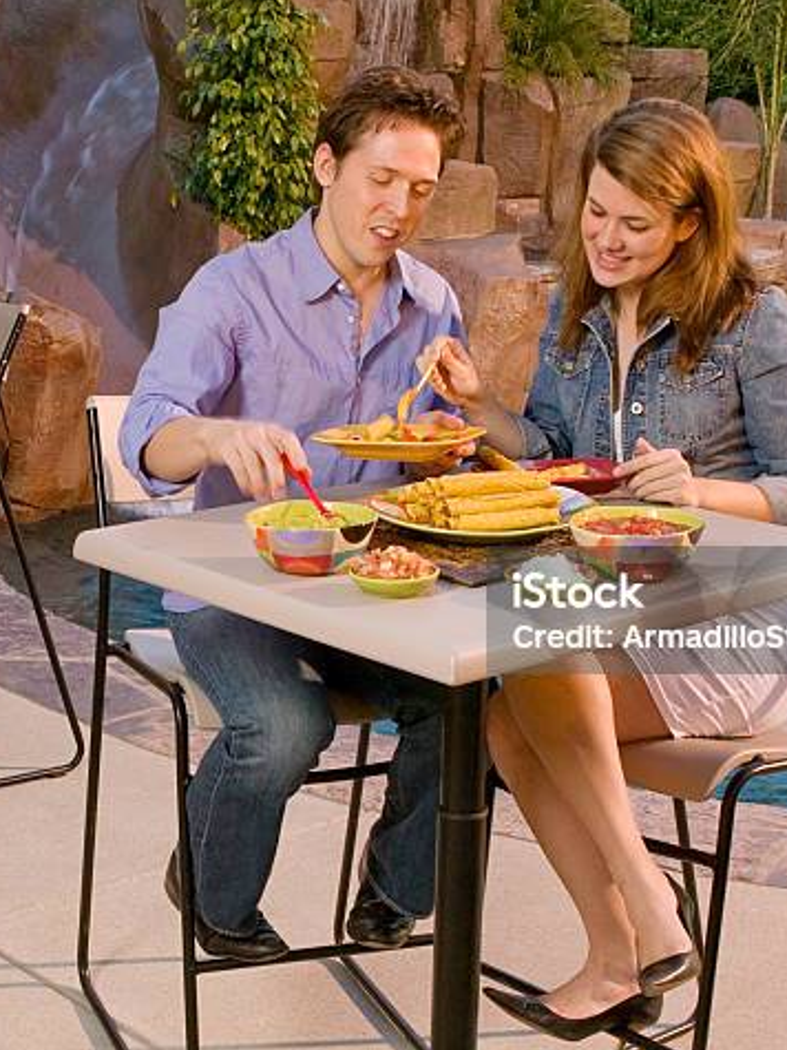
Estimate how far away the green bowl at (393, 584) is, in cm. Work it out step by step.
Edge pixels: (352, 582), (438, 582)
Real size ≈ 9.5 cm
Apparent size = 438 - 352 = 86 px
Focal length ≈ 1900 px
Depth = focal length × real size / apparent size = 1900 × 9.5 / 86 = 209.9 cm
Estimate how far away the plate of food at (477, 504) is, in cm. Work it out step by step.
Edge pixels: (376, 516), (584, 498)
Real size ≈ 25.8 cm
Apparent size = √((584 - 376)² + (516 - 498)²) = 209 px
Depth = focal length × real size / apparent size = 1900 × 25.8 / 209 = 234.5 cm
